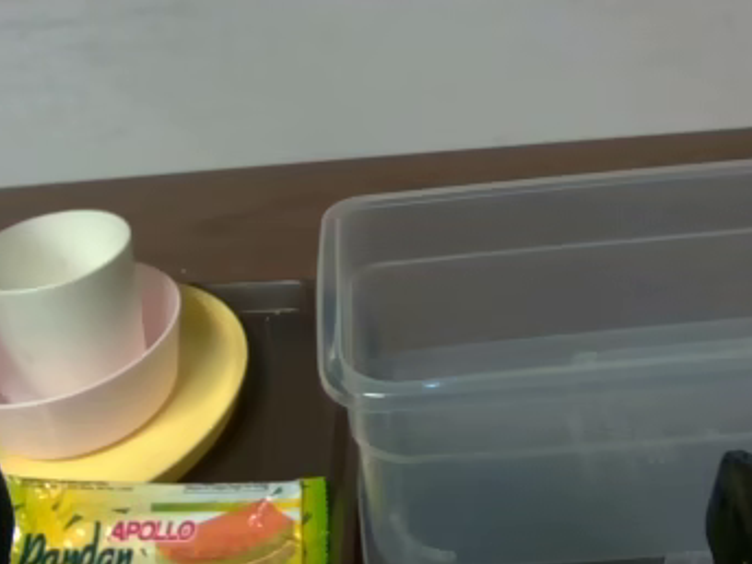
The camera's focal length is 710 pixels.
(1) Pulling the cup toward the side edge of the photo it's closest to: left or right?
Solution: left
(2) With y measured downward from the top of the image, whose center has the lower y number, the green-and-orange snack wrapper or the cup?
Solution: the cup
